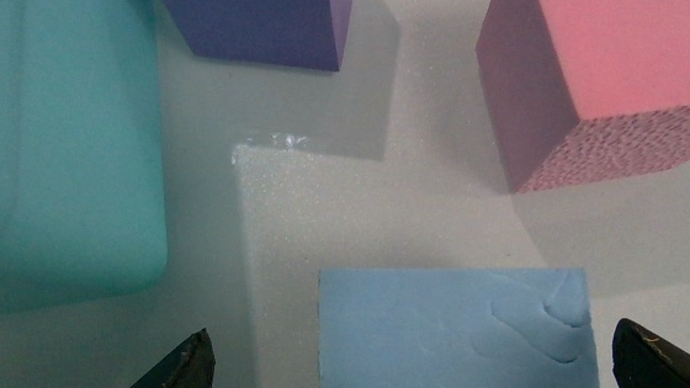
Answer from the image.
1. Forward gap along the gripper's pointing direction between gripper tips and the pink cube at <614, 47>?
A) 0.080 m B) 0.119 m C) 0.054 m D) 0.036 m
C
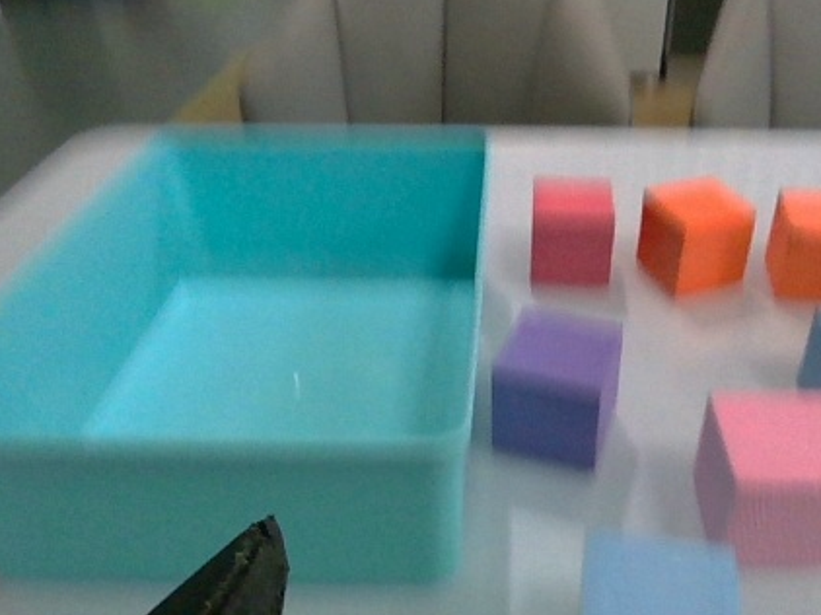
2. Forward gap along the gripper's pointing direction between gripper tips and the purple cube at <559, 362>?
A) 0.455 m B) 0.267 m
B
